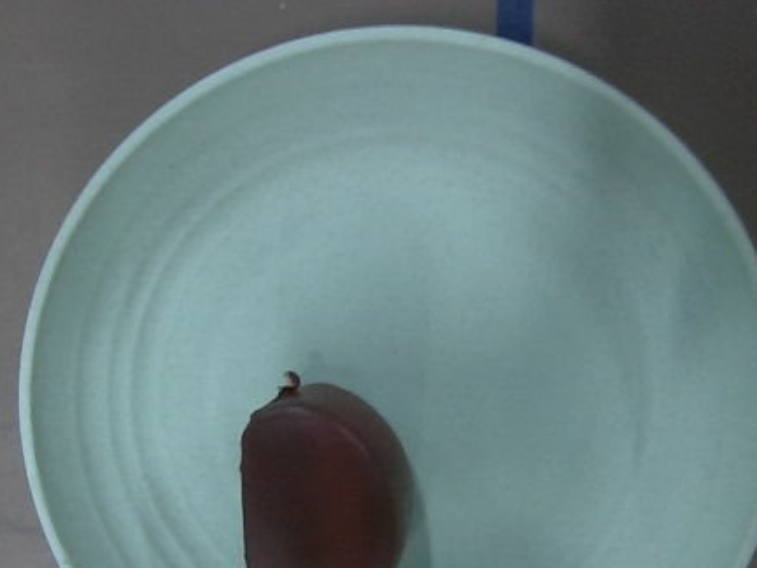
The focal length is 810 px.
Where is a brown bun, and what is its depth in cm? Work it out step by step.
Pixel: (321, 509)
Opposite edges: (242, 504), (407, 504)
Size in pixels = 407 − 242 = 165 px
True size ≈ 4.2 cm
Distance from the camera = focal length × true size ÷ size in pixels = 810 × 4.2 ÷ 165 = 20.6 cm
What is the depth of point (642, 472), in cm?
23.1
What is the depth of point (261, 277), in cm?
22.8
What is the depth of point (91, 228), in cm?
20.8
